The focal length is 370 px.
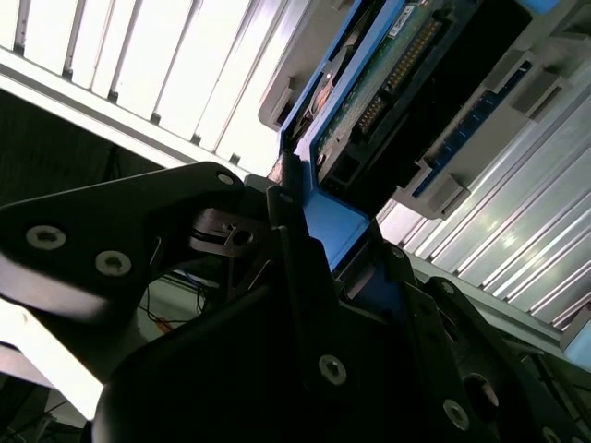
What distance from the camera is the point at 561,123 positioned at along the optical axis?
324mm

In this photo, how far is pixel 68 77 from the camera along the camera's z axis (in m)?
0.316

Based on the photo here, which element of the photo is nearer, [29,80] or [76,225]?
[76,225]

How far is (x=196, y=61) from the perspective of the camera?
1.001 ft

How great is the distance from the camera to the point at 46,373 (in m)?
0.070

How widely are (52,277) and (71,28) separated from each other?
31.7 centimetres

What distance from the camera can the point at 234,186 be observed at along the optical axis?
108 mm

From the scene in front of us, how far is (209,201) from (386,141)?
6.0 centimetres

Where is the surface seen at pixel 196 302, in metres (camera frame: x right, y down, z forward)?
(-0.367, 0.310, 1.363)

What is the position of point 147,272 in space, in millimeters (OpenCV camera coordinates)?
(-30, 11, 74)

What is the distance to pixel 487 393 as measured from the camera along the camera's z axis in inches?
3.63

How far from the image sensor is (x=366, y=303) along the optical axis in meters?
0.113

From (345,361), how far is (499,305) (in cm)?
44.8

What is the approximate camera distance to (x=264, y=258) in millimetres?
96

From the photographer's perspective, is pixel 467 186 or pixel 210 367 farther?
pixel 467 186

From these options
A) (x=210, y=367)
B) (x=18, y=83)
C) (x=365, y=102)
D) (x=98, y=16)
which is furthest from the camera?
(x=18, y=83)

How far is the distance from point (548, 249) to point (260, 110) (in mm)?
341

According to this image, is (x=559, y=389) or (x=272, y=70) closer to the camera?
(x=272, y=70)

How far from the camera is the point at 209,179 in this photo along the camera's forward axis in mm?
105

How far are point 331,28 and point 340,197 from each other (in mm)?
207

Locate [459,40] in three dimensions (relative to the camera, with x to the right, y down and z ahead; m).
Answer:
(0.046, -0.051, 0.102)

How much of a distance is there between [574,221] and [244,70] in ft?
1.193

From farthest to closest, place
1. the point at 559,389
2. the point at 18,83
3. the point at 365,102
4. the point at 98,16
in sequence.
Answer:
the point at 559,389, the point at 18,83, the point at 98,16, the point at 365,102
